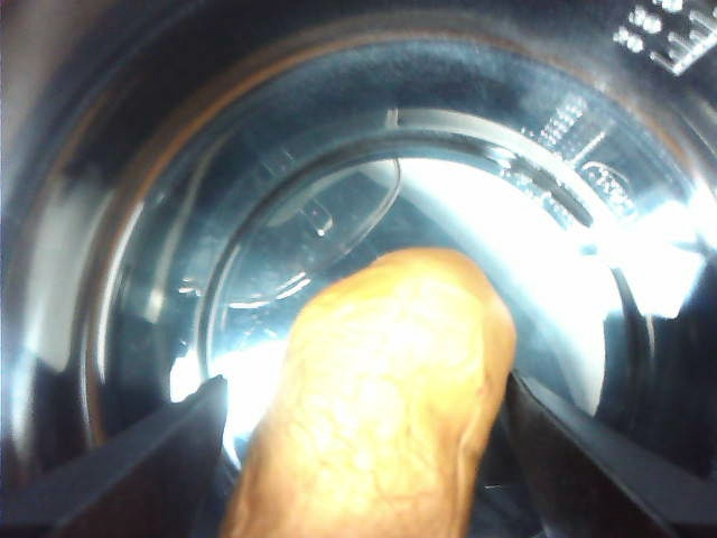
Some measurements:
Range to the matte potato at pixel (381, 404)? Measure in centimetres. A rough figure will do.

Around 9 cm.

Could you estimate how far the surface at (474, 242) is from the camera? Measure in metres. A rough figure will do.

Around 0.17 m.

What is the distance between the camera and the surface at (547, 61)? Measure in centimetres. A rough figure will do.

Around 13 cm.

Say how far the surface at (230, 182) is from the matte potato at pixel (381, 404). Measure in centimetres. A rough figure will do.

Around 10 cm.

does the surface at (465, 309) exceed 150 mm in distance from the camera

No.

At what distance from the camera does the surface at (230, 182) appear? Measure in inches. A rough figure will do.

Around 6 in.

